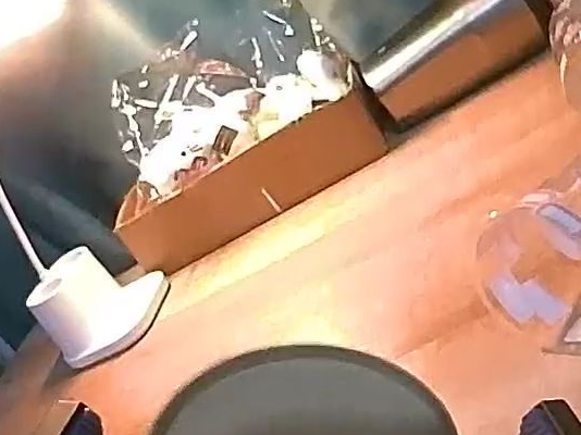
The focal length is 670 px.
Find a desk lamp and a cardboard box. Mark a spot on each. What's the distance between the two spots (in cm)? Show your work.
Desk lamp: pixel (93, 318), depth ≈ 57.5 cm
Cardboard box: pixel (334, 140), depth ≈ 57.4 cm
Difference across the image ≈ 26.5 cm
Depth difference = 57.5 - 57.4 = 0.1 cm
Straight-line distance = √(difference across the image² + depth difference²) = √(26.5² + 0.1²) = 26.5 cm
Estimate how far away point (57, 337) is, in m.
0.57
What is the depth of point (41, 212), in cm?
68.1
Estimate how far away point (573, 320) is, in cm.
27.7
